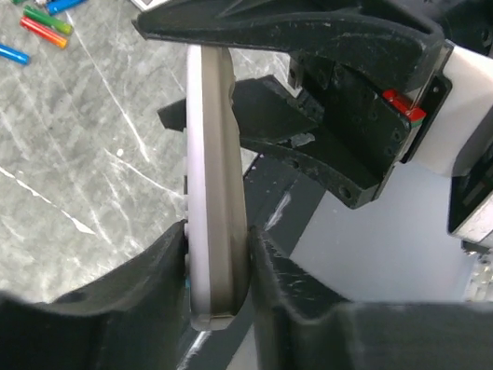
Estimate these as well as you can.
> From the camera's view, which way would the reddish battery located at column 29, row 23 have to be slid to move it away from the gripper, right or left?
Left.
> Rotating the image by a full turn, which half holds the reddish battery located at column 29, row 23, right or left?
Left.
